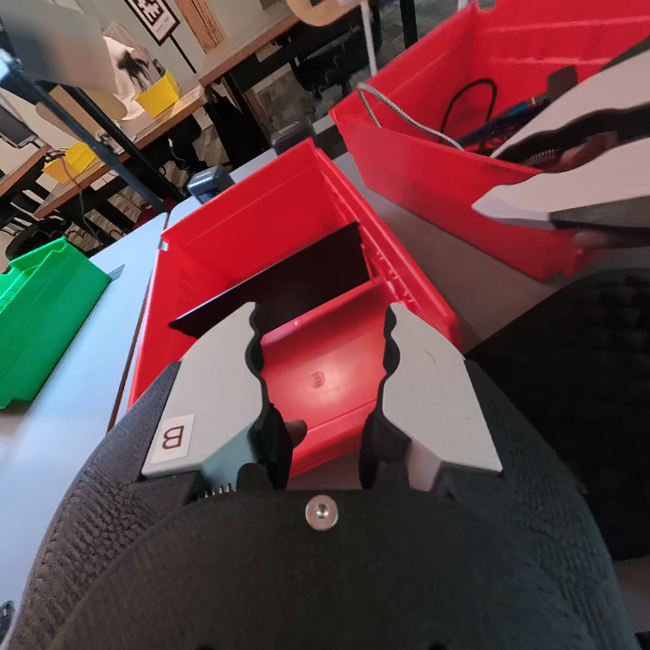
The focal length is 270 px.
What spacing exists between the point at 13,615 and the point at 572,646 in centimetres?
45.4

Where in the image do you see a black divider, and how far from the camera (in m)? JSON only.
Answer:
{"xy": [281, 281], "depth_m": 0.258}

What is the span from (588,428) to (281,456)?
0.181 m

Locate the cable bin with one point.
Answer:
(422, 169)

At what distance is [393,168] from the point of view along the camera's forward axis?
285 millimetres

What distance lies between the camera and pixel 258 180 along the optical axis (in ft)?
1.030

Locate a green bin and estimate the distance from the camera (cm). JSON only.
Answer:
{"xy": [42, 316], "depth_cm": 46.0}

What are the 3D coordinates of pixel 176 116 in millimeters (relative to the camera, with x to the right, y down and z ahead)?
(-725, -1016, 1332)

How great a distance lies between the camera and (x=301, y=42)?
131.5 centimetres

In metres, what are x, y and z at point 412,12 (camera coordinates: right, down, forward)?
(0.472, -1.693, 1.477)

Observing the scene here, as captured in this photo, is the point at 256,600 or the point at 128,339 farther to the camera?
the point at 128,339

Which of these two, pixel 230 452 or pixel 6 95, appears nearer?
pixel 230 452

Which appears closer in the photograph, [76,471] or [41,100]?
[76,471]

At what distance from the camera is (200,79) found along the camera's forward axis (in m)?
1.284

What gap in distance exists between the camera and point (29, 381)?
1.442 ft

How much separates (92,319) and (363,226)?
55.8 centimetres

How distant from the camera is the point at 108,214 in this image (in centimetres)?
193.0

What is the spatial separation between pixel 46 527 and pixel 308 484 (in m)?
0.313

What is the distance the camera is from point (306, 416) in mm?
244

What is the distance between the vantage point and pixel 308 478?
0.218 metres
